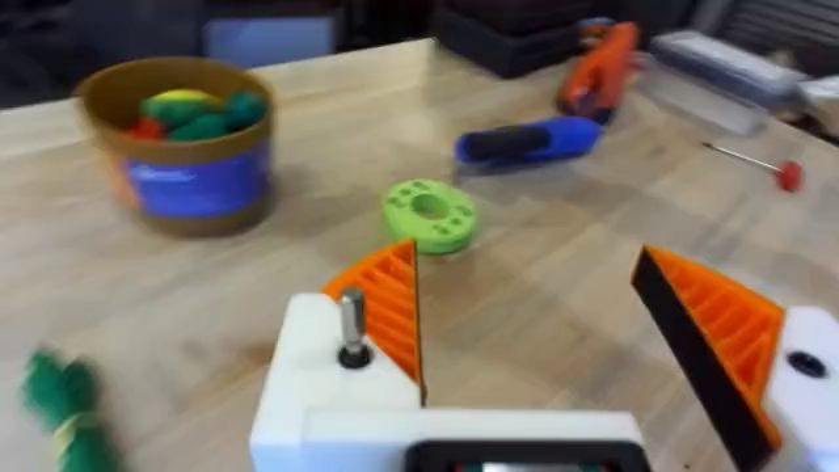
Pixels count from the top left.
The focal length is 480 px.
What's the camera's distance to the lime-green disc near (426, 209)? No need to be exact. 18 inches
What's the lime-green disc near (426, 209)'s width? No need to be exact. 3 inches
